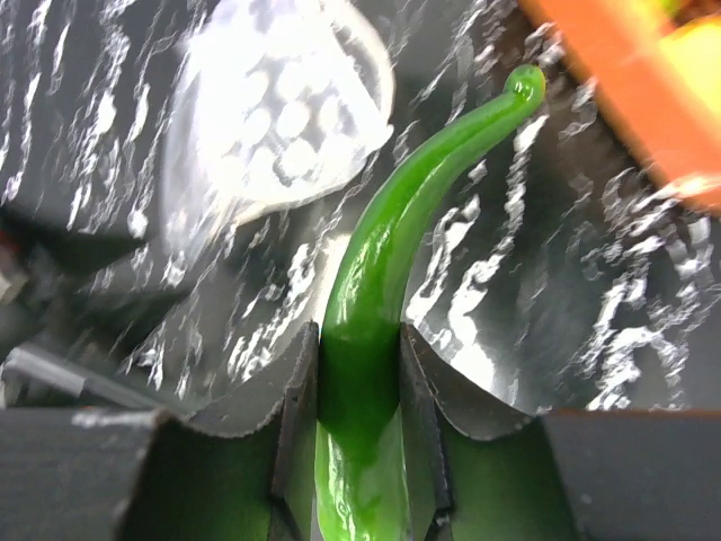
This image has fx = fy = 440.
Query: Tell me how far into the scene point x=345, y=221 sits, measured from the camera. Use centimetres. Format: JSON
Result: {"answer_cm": 44.1}
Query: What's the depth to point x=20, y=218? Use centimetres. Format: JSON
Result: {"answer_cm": 33.0}
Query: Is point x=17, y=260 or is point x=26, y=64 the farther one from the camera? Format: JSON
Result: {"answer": "point x=26, y=64"}
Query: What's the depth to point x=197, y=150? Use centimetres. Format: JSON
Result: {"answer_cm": 48.8}
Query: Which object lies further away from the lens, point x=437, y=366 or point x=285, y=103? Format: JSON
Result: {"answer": "point x=285, y=103"}
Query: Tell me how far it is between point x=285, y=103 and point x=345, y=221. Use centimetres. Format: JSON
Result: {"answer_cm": 14.0}
